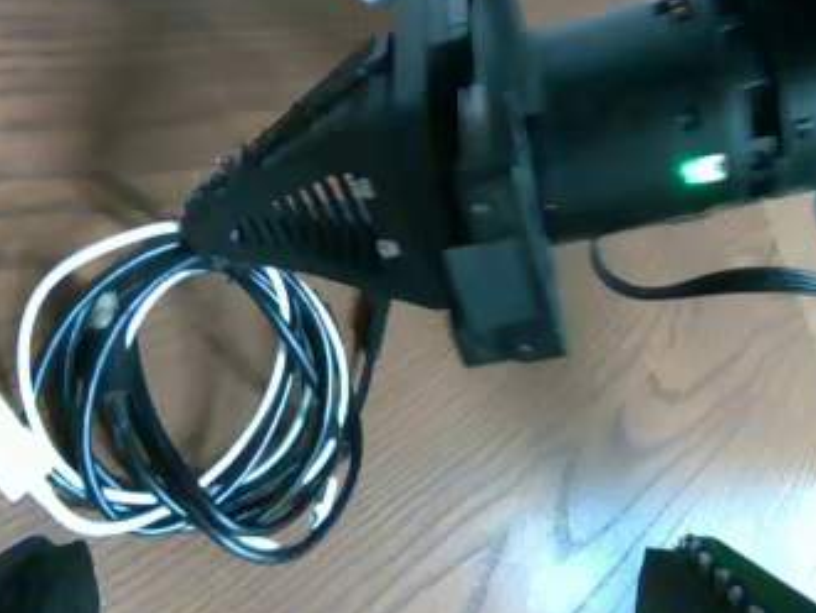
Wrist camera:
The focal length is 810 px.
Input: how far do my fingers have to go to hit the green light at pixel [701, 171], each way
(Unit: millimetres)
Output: Right 77mm, up 17mm, forward 111mm
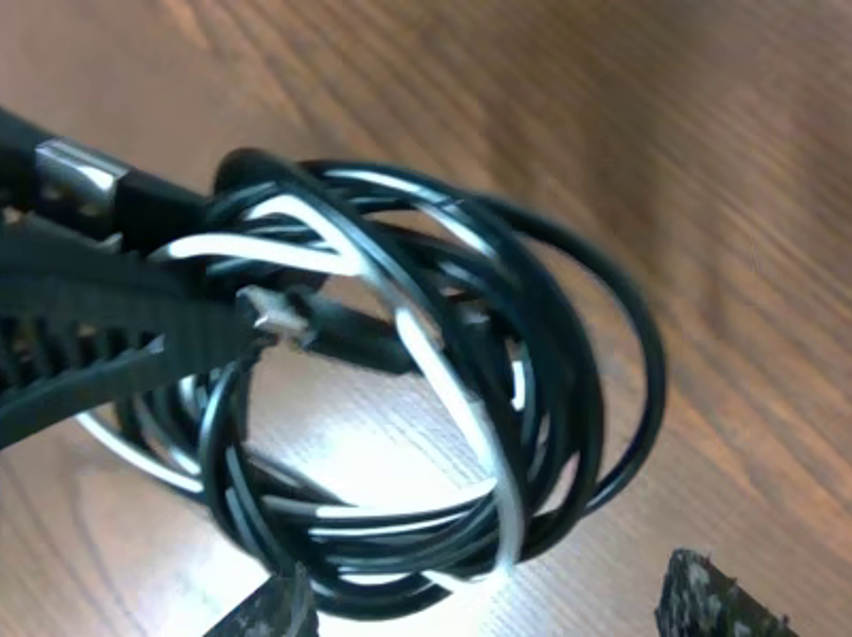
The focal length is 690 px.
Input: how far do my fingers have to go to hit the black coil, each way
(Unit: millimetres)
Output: Left 1mm, up 39mm, forward 34mm
